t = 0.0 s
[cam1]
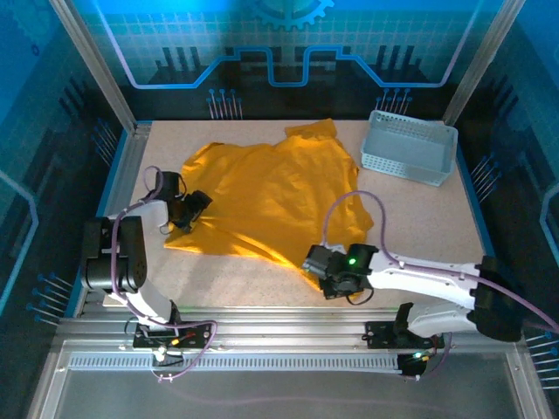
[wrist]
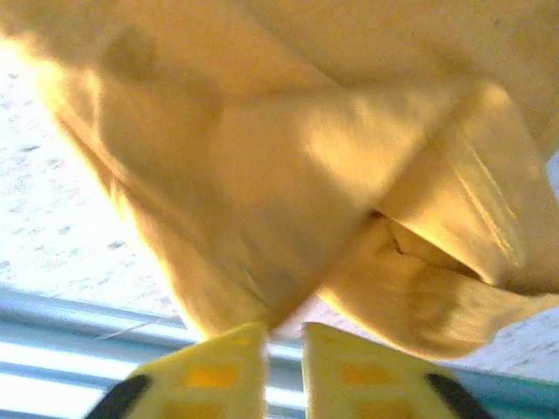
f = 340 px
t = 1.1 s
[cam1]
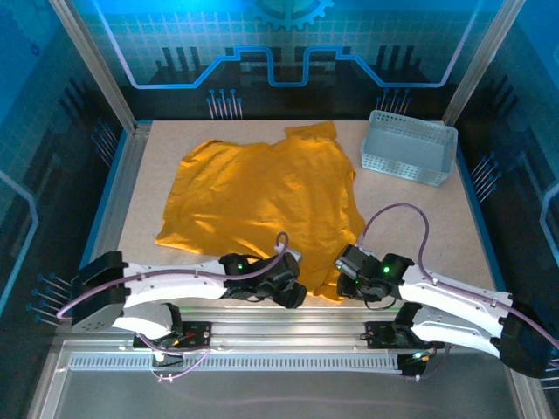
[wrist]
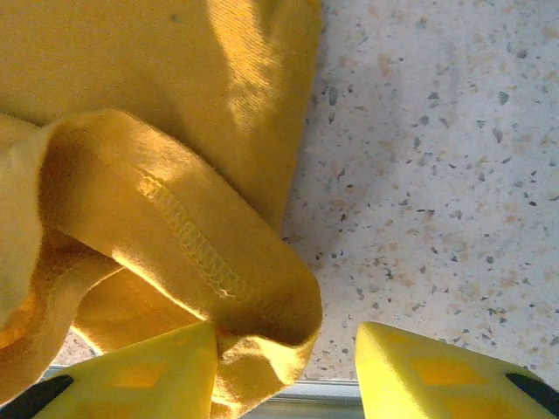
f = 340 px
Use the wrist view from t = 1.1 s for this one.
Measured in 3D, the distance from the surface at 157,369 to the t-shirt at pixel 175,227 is 38 mm.
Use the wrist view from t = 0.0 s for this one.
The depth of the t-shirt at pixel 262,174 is 119 mm.
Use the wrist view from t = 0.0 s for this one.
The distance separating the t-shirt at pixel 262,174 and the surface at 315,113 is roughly 27 mm.
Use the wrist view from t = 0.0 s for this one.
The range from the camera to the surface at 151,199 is 122 mm.
